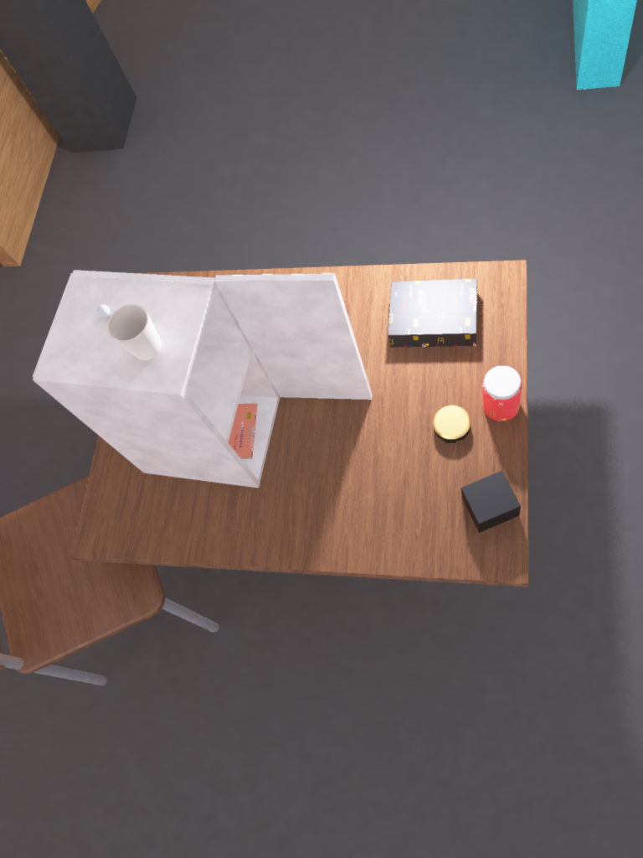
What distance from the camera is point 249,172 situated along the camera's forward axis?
9.830 feet

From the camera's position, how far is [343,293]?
194.5 centimetres

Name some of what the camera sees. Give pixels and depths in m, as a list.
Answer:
- box (491, 501): 1.578 m
- jar (501, 393): 1.610 m

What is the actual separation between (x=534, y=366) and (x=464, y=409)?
2.639 ft

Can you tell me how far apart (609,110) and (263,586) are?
213.3cm

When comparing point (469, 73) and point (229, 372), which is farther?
point (469, 73)

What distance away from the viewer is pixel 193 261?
2.870 metres

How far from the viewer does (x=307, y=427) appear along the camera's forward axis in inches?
71.31

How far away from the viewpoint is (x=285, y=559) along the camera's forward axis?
1691mm

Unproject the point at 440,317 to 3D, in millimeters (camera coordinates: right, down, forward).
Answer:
(286, -266, 1789)

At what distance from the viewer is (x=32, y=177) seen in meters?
3.105

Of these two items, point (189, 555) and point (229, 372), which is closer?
point (229, 372)

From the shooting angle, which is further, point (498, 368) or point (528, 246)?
point (528, 246)

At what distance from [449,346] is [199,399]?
0.631 m

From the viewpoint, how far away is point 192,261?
287.3 cm

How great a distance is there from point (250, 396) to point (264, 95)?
1850 mm

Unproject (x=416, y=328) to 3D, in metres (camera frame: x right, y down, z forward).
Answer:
(0.228, -0.242, 1.792)

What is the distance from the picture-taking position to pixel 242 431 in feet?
5.957
